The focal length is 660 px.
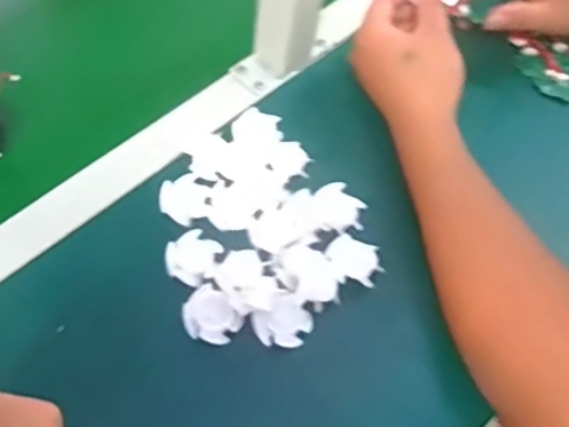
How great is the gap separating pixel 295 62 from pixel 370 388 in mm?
292

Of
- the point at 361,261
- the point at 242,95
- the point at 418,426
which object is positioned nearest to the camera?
the point at 418,426

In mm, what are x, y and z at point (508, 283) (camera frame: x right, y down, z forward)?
(143, 43, 462)

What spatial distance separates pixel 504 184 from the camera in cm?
61.5

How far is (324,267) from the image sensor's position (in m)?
0.503

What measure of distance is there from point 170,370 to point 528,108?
40.1cm

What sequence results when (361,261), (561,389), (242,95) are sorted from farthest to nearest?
1. (242,95)
2. (361,261)
3. (561,389)

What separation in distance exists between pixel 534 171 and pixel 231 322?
31.2cm

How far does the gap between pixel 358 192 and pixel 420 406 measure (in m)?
0.162

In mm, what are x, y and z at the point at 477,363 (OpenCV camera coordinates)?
(117, 90, 442)

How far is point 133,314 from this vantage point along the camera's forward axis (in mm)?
479

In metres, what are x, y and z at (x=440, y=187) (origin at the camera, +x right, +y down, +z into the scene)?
(0.114, -0.021, 0.515)

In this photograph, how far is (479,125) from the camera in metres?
0.630

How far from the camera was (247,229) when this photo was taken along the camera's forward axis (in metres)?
0.515

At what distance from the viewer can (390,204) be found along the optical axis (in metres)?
0.536

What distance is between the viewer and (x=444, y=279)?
1.573ft

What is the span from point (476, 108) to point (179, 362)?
361mm

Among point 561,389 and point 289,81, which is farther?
point 289,81

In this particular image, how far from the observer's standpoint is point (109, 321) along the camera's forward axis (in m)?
0.475

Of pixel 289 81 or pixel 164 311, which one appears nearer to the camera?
pixel 164 311

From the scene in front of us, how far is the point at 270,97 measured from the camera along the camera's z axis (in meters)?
0.591

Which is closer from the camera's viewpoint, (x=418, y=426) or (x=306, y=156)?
(x=418, y=426)

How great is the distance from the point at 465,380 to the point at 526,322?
0.060m
